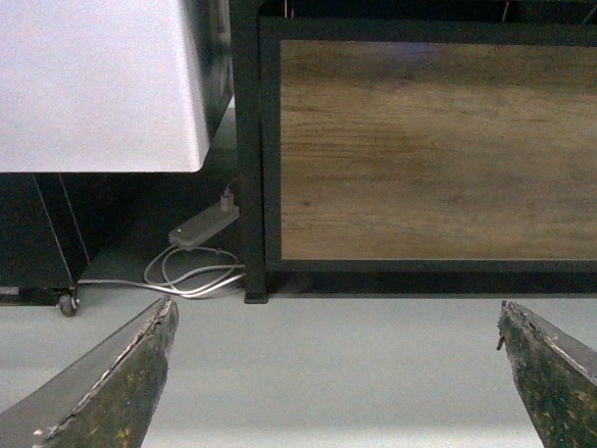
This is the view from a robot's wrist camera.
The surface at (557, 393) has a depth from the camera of 0.079 m.
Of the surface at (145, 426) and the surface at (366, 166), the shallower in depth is the surface at (145, 426).
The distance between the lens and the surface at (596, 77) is 0.600 m.
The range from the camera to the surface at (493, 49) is 0.575 m.
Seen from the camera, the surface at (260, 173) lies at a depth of 0.679 m.
